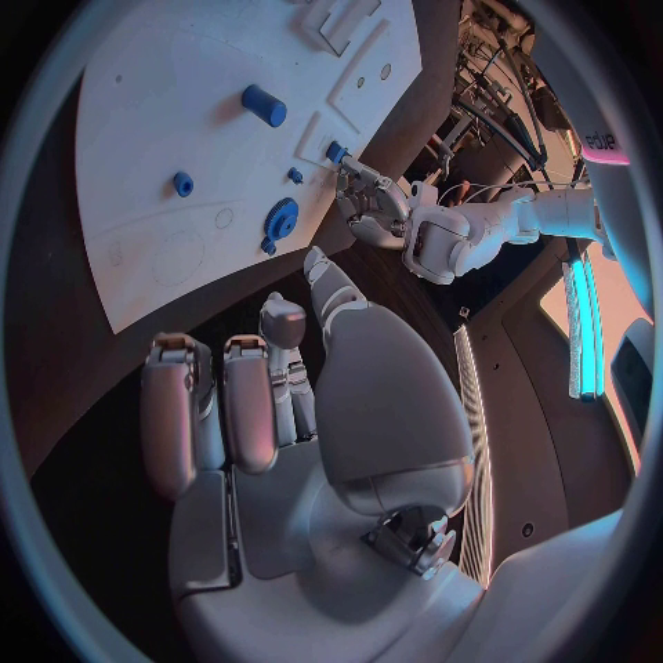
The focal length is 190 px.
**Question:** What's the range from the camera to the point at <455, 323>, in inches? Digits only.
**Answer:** 82

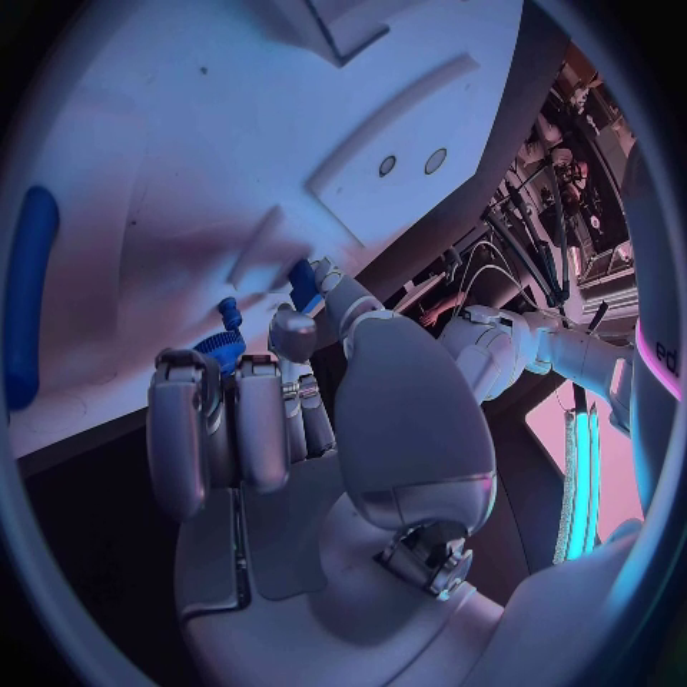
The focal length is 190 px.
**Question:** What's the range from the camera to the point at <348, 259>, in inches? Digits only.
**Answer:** 7

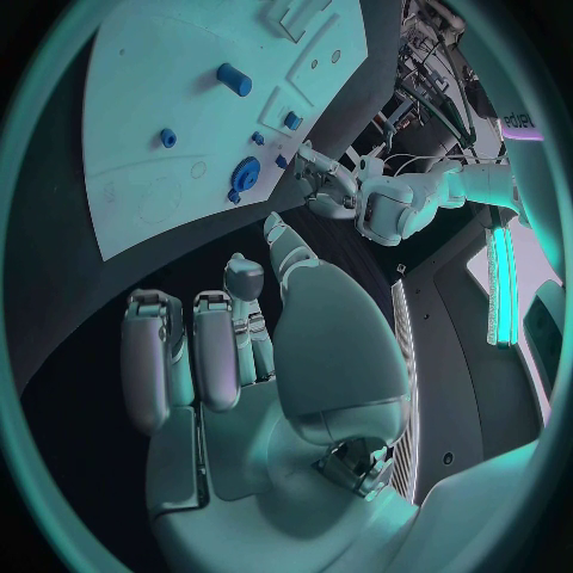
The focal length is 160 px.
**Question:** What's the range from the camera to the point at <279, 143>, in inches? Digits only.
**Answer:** 11

